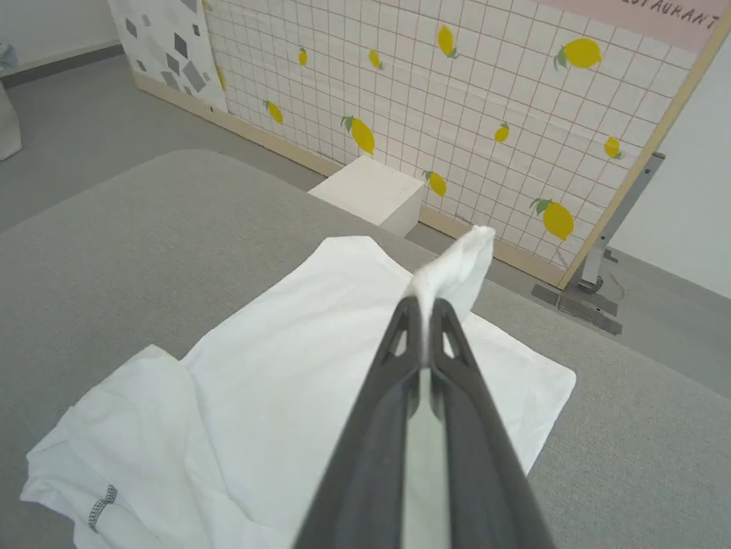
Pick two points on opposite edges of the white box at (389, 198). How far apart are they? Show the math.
Physical size: about 26.0 cm
Edges: (335, 173), (419, 212)
Apparent size = sqrt((419 - 335)^2 + (212 - 173)^2) = 93 px
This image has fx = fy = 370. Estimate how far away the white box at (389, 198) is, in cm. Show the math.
Distance = focal length * physical size / apparent size = 370 * 26.0 / 93 = 103.4 cm
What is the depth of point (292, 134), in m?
1.217
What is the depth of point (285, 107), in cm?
116.1
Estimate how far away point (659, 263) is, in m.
1.036
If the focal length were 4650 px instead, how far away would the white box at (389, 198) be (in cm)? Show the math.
Distance = focal length * physical size / apparent size = 4650 * 26.0 / 93 = 1300.0 cm
